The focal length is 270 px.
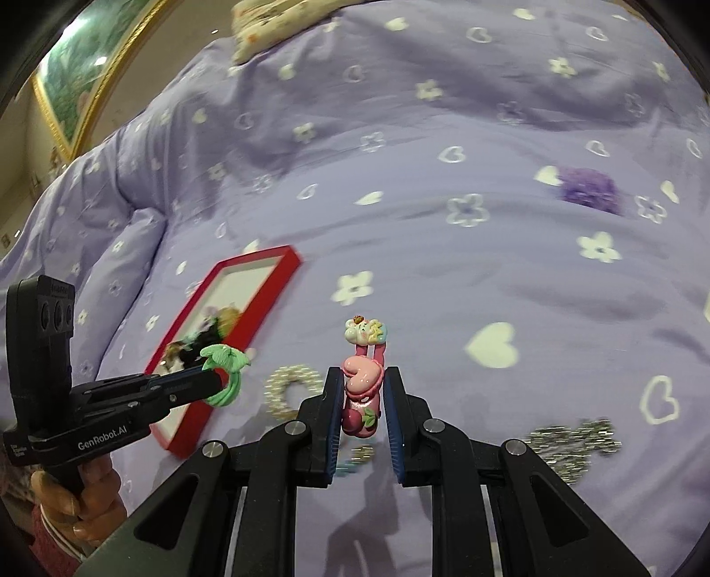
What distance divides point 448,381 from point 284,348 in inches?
6.36

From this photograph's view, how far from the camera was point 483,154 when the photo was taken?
0.32 m

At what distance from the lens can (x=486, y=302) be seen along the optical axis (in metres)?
0.20

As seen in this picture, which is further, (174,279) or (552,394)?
(174,279)

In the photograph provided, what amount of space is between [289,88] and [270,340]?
1.603 feet

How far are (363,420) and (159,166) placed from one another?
844mm

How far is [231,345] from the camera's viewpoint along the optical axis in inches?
10.47

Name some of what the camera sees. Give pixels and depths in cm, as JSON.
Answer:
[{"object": "bed", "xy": [443, 248], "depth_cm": 25.2}, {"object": "pink clip", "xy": [361, 386], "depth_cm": 11.6}]

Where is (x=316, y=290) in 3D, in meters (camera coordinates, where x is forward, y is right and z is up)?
(0.299, -0.049, 0.016)

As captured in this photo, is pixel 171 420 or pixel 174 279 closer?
pixel 171 420

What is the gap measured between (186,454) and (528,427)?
0.30 m

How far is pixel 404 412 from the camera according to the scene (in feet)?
0.29

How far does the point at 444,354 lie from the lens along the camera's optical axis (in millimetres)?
189

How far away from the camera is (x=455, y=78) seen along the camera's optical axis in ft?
1.02

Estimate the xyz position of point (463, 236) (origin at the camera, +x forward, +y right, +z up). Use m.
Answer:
(0.250, 0.101, 0.067)

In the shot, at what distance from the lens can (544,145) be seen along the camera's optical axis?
10.89 inches

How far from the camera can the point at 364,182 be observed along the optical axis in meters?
0.38

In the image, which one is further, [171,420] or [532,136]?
[532,136]
